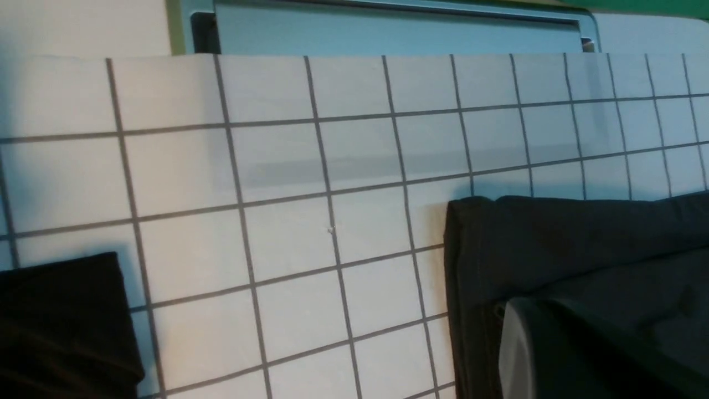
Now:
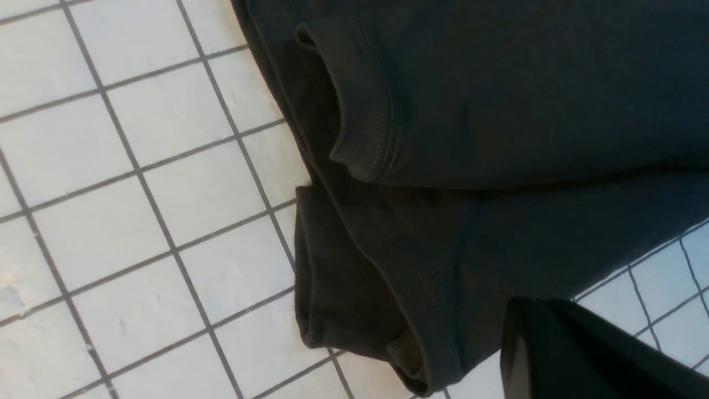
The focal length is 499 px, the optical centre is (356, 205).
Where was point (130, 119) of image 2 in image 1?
out of view
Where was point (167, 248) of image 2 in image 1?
out of view
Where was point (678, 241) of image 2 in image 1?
out of view
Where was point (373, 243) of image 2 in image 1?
out of view
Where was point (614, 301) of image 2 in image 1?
out of view
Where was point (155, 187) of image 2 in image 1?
out of view
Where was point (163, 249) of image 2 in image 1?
out of view
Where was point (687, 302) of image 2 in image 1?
out of view
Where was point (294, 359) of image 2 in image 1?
out of view
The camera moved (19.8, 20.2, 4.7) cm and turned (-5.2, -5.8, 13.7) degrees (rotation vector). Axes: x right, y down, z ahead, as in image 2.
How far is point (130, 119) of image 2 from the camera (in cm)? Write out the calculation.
Match in image 1: out of view, so can't triangulate
Estimated depth ≈ 22.4 cm
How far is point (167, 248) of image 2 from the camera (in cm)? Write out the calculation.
Match in image 1: out of view, so can't triangulate
Estimated depth ≈ 22.9 cm
